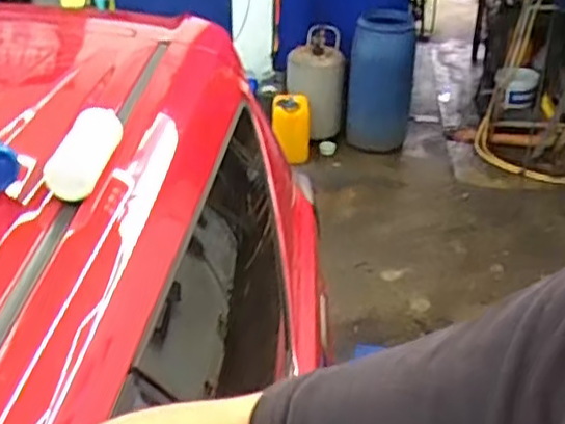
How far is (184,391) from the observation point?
2.779 metres

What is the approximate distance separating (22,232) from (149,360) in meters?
1.960

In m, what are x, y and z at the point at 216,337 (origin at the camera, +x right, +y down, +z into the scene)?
(-0.261, 0.495, 2.794)

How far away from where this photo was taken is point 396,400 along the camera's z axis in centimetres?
29.3

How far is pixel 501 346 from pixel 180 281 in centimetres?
247.2

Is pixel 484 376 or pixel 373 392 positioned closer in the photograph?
pixel 484 376

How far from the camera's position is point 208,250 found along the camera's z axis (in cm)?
289.3

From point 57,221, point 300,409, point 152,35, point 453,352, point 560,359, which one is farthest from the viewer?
point 152,35

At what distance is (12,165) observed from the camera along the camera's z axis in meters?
0.812

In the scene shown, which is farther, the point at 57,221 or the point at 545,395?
the point at 57,221

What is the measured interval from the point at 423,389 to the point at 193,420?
0.399 ft

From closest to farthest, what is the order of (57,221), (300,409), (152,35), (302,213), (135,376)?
(300,409) → (135,376) → (57,221) → (152,35) → (302,213)

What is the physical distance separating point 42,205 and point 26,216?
2.7cm

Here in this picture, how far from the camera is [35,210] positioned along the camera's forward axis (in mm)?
849

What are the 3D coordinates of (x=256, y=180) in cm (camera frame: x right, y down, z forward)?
(-11.0, -13.1, 291.9)

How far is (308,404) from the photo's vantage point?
326 millimetres

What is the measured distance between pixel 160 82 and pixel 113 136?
140.9cm

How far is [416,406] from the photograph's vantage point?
0.282 metres

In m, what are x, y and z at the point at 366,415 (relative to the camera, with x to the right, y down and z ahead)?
(0.035, 0.086, 0.300)

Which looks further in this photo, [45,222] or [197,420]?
[45,222]

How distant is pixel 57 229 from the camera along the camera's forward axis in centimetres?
85.4

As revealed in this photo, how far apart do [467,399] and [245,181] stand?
267.3 cm

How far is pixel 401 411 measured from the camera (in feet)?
0.941
